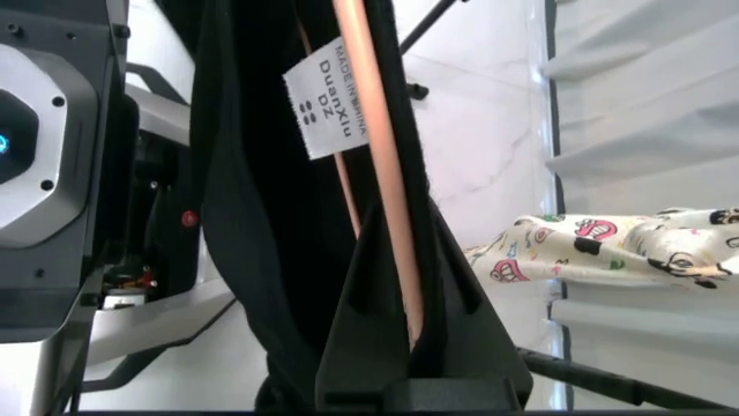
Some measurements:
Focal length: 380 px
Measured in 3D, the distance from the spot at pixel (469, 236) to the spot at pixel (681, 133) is 67.7 cm.
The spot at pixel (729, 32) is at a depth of 99.4 cm.
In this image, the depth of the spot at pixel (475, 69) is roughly 137.4 cm.
